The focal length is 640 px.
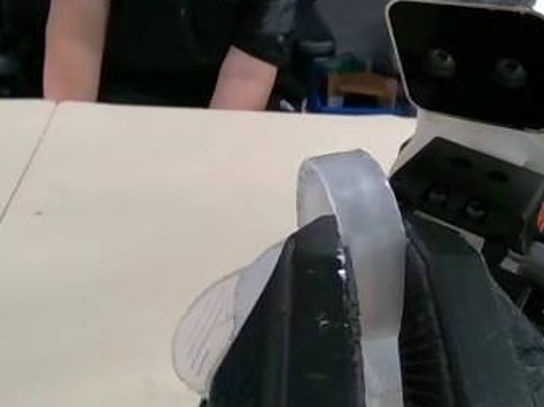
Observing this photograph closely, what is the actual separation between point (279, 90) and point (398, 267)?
86.6 cm

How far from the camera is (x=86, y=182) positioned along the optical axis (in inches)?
19.29

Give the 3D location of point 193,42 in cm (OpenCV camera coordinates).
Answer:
(-10.8, -22.5, 88.4)

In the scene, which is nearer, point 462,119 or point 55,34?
point 462,119

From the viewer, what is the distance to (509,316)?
0.231ft

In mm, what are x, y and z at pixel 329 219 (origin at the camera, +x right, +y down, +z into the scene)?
(8, 2, 93)

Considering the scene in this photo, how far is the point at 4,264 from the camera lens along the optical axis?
40.4 centimetres

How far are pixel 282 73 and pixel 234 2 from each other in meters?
0.121

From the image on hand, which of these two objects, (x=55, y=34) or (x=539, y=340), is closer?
(x=539, y=340)

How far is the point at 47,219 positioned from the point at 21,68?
0.588m

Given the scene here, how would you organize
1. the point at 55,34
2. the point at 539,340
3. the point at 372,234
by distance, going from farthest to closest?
the point at 55,34 → the point at 372,234 → the point at 539,340

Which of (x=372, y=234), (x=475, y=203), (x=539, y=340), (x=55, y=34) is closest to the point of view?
(x=539, y=340)

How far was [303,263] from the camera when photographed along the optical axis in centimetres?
7.9

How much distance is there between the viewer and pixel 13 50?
37.35 inches

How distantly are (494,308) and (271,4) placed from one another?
2.822ft

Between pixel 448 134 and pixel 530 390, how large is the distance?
0.415ft

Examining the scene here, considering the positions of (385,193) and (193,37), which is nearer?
(385,193)

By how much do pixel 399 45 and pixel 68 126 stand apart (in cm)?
46.7

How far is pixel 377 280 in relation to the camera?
0.297 ft

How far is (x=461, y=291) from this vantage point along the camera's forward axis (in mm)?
73

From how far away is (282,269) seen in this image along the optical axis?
0.080 meters

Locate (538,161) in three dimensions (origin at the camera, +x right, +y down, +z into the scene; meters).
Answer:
(0.072, -0.011, 0.167)

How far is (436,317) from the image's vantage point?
7.0cm
